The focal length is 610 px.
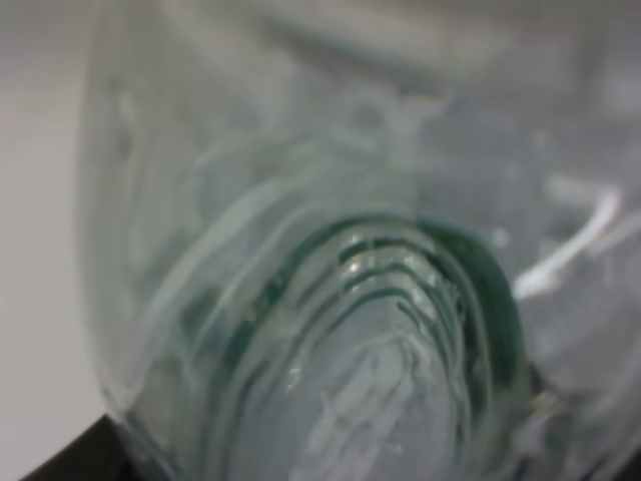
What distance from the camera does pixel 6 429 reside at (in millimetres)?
222

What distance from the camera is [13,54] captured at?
0.178 metres

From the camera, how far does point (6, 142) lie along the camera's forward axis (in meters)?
0.181

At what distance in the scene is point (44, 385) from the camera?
228mm

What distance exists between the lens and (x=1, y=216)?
18.8cm

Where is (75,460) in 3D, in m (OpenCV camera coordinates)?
(-0.033, 0.029, 0.082)

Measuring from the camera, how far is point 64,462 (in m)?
0.079

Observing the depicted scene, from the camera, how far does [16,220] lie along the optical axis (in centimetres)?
19.4

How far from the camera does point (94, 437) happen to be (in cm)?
8.8
